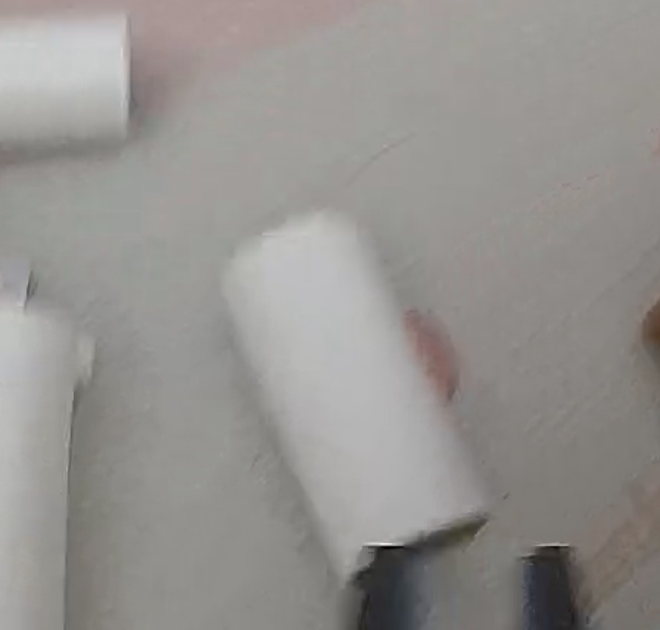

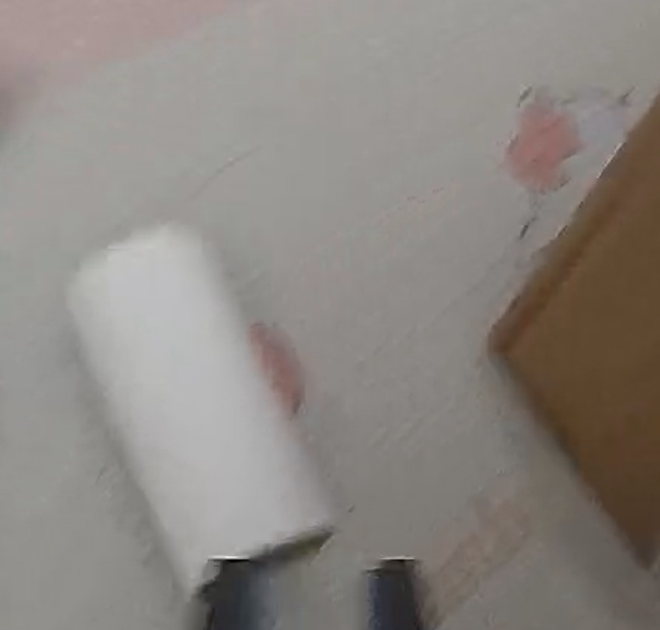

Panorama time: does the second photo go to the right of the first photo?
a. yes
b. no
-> a.
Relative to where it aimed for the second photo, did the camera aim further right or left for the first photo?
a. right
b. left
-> b.
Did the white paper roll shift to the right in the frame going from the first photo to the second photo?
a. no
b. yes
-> a.
